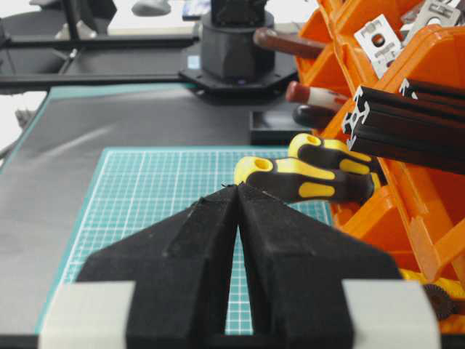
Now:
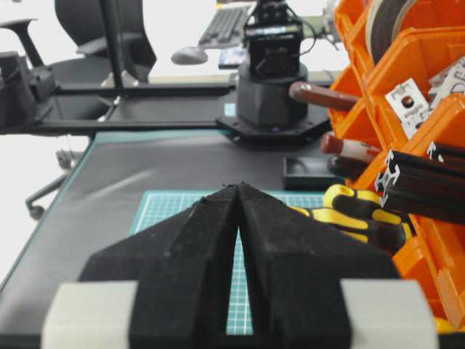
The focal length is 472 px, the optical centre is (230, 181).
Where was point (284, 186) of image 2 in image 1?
[250, 140]
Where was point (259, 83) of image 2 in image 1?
[223, 32]
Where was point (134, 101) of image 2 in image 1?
[91, 54]
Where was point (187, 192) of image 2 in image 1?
[149, 148]
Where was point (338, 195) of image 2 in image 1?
[304, 144]
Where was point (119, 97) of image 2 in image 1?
[75, 49]
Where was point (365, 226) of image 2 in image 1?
[332, 176]
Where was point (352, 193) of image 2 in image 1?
[318, 142]
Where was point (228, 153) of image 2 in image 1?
[192, 107]
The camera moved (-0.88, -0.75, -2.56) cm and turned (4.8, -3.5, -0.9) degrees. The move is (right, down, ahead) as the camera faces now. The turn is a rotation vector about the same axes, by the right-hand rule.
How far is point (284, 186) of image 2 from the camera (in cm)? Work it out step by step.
Same point in image 1: (250, 140)
Lens distortion: small
Corrected for the turn = (250, 140) rotated by (-4.8, 3.5, 0.9) degrees = (279, 180)
Parallax in y = 180 − 186 = -6 px, too small to triangulate
Depth ≈ 64.2 cm
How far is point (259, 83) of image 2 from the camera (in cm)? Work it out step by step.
Same point in image 1: (223, 32)
Lens distortion: small
Corrected for the turn = (223, 32) rotated by (-4.8, 3.5, 0.9) degrees = (254, 74)
Parallax in y = 74 − 83 = -9 px, too small to triangulate
Depth ≈ 70.7 cm
